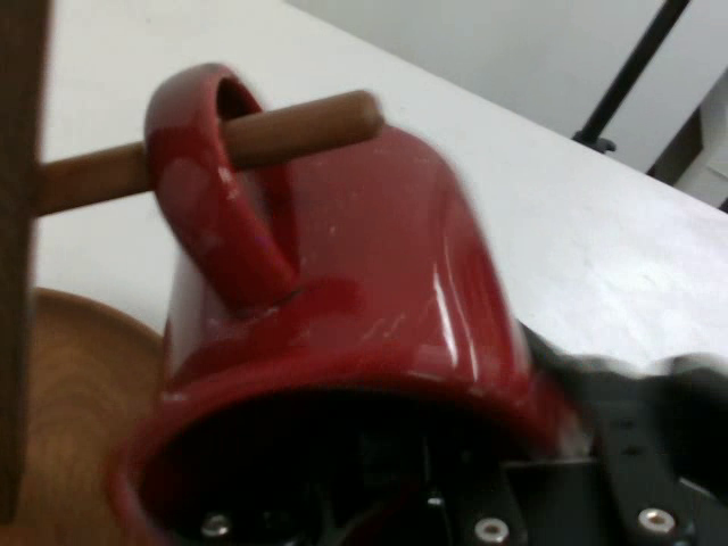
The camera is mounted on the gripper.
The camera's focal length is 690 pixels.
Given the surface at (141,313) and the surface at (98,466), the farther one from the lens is the surface at (141,313).
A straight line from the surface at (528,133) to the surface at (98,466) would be 388 mm long.
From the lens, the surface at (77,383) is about 245 mm away.
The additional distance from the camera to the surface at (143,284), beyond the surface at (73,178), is 176 mm.
